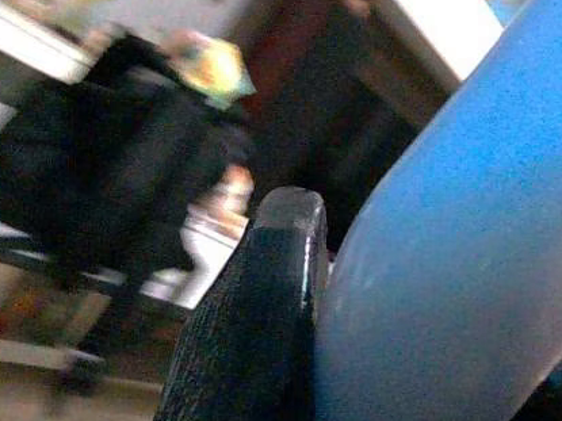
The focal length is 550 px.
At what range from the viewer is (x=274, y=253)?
0.07 meters

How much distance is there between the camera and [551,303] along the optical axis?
0.199 feet

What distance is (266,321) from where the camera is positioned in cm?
6.2

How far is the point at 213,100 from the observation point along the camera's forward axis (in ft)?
2.19

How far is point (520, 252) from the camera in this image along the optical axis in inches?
2.33

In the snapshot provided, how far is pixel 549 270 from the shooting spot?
0.06 m

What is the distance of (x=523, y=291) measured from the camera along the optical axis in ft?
0.20
